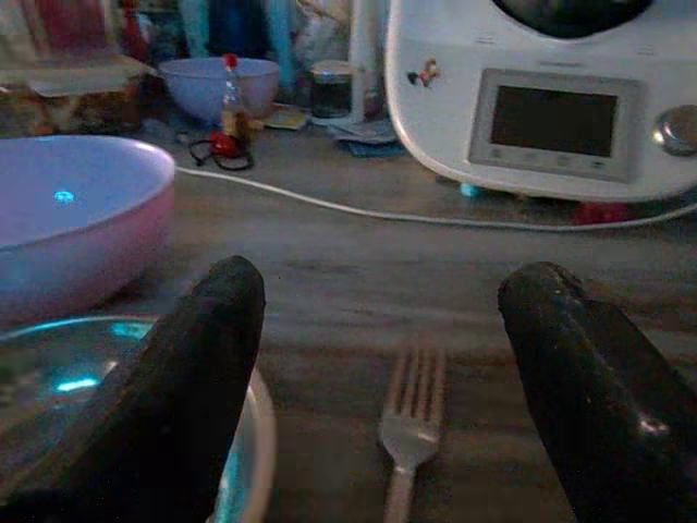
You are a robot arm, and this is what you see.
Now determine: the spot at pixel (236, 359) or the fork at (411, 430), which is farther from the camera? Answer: The fork at (411, 430) is further.
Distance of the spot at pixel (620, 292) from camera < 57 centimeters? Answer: Yes
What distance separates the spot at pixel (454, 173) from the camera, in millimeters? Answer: Approximately 345 millimeters.
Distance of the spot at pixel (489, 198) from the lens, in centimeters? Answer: 35.9 centimeters or so.
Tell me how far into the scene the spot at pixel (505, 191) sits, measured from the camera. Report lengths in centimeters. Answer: Estimated at 37.2 centimeters.
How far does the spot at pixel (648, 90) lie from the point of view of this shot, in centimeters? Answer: It's 32.6 centimeters away.
